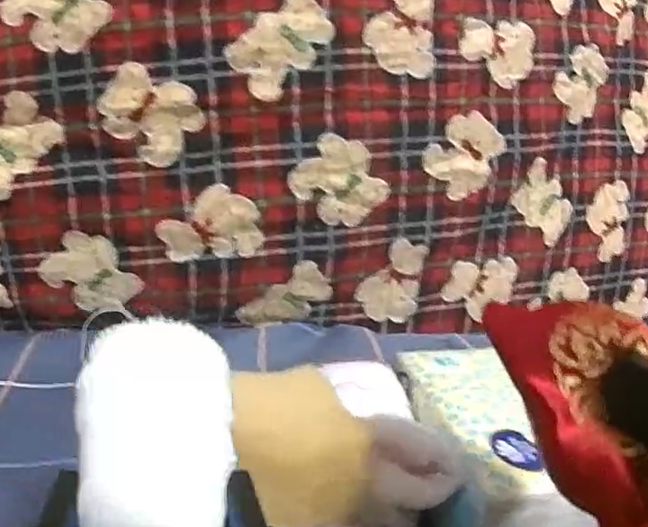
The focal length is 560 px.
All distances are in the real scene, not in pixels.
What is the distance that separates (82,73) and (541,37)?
1.211 feet

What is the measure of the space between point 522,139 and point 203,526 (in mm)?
436

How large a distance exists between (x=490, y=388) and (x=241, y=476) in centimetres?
18.9

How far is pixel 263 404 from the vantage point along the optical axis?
0.651 feet

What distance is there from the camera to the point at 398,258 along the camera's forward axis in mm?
453

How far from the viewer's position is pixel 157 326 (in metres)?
0.119

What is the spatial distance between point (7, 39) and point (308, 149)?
0.228 meters

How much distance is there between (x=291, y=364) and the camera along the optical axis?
1.273 ft

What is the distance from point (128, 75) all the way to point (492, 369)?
0.964 feet

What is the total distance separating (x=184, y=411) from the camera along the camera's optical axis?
0.105 m

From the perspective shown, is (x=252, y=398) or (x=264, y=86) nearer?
(x=252, y=398)

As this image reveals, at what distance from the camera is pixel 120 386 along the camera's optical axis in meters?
0.105

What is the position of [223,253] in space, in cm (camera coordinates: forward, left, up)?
(41.1, 7.5, 0.8)

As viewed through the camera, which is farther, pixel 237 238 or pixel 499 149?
pixel 499 149

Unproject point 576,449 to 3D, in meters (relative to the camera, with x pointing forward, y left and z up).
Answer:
(0.126, -0.068, -0.043)

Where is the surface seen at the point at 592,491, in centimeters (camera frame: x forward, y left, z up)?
(11.9, -7.2, -5.1)

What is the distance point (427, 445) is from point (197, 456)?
0.143m

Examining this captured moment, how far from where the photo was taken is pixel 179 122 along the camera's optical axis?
368mm

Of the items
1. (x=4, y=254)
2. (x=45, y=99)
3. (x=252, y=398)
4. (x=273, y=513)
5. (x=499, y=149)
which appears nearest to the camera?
(x=273, y=513)

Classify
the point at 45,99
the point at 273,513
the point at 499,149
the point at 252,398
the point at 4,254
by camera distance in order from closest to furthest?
the point at 273,513, the point at 252,398, the point at 45,99, the point at 4,254, the point at 499,149

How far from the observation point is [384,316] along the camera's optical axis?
1.560 feet

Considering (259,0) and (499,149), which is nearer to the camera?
(259,0)

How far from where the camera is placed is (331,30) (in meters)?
0.374
